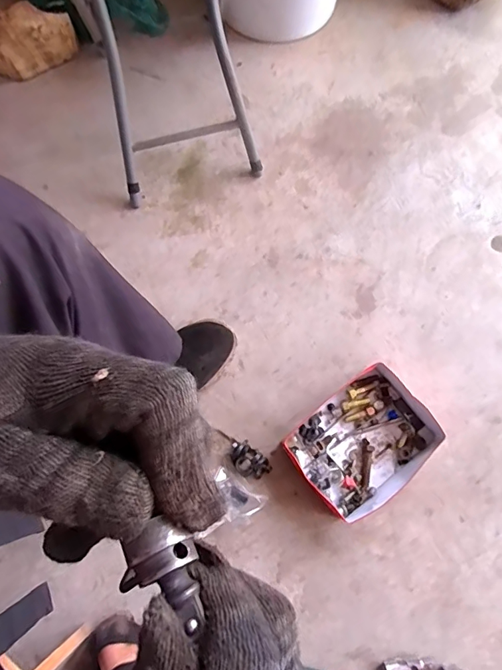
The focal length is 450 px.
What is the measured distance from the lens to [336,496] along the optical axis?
27.47 inches

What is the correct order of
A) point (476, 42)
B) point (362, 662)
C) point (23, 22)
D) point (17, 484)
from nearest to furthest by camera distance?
point (17, 484) < point (362, 662) < point (23, 22) < point (476, 42)

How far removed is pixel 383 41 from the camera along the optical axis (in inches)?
36.17

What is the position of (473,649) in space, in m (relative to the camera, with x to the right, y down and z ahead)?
(0.326, 0.459, 0.662)

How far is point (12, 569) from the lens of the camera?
67.8 cm

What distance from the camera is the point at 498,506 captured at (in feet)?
2.313

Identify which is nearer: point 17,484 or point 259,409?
point 17,484

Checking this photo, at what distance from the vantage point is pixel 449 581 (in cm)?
68.2

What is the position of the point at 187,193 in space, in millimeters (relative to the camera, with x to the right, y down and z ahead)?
(-117, -261, 833)

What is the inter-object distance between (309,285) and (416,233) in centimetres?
22.0

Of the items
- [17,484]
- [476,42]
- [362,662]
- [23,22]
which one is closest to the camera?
[17,484]

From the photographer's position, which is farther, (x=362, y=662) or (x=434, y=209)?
(x=434, y=209)

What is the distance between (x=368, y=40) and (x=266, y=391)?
746mm

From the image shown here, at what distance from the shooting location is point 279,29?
87.5 centimetres

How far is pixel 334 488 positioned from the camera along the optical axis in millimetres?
701

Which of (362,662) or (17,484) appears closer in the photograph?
(17,484)

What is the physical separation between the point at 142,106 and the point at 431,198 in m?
0.556

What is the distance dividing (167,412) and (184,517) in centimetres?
3.9

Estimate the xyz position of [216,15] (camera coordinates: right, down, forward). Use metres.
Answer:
(-0.050, -0.470, 0.666)

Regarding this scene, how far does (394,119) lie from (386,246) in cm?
26.7

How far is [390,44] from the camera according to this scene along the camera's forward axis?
0.916m

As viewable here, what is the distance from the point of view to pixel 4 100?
34.51 inches

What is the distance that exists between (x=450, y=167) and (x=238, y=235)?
0.421m
